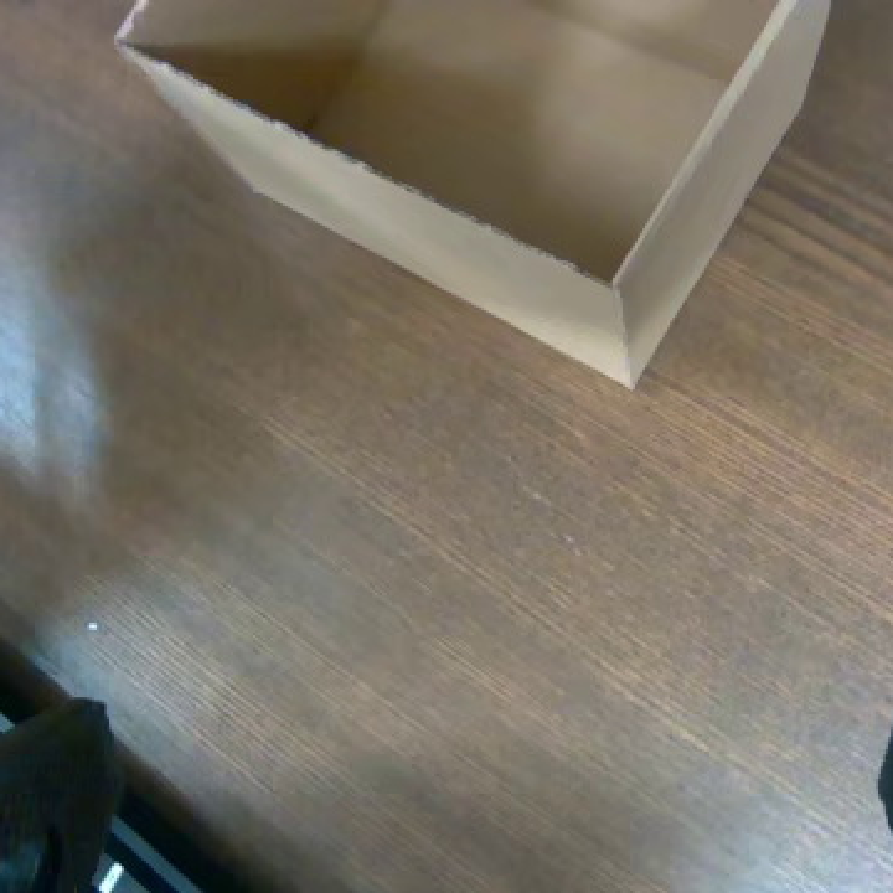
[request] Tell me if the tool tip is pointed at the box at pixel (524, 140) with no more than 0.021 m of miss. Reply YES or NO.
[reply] NO
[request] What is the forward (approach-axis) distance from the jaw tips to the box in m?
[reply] approximately 0.290 m
